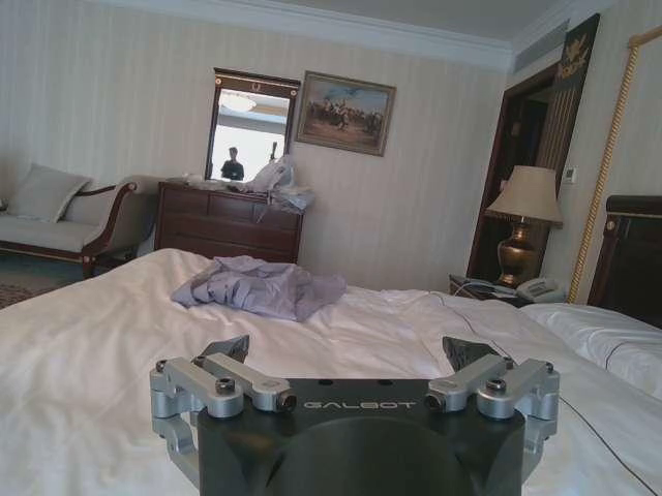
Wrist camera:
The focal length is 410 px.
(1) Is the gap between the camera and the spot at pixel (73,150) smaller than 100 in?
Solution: No.
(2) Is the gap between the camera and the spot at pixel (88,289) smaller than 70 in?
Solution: Yes.
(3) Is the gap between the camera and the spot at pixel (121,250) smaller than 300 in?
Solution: Yes.
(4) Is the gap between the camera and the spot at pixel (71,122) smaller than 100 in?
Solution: No.
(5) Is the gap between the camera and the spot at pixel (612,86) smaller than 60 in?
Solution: No.
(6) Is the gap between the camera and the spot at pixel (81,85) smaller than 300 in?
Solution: Yes.
